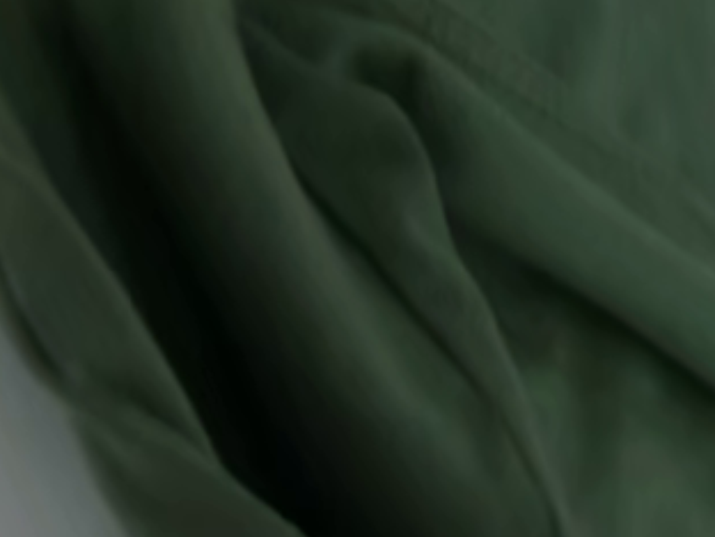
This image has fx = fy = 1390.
Input: At what distance from the camera does pixel column 411, row 157 appear?
(1) 424 mm
(2) 263 mm
Output: (2)
Input: Estimate the camera's range to pixel column 168, row 407.
(1) 941 mm
(2) 573 mm
(3) 348 mm
(4) 212 mm
Output: (4)
Input: Tell me how far into the scene pixel column 711, row 106 sits, measured from the camera.
(1) 232 mm
(2) 561 mm
(3) 361 mm
(4) 150 mm
Output: (3)
Input: What distance is pixel column 8, row 19 from the camera at?
(1) 230 mm
(2) 363 mm
Output: (1)
Input: what depth is pixel column 411, row 81 at
(1) 529 mm
(2) 276 mm
(3) 144 mm
(4) 1016 mm
Output: (2)
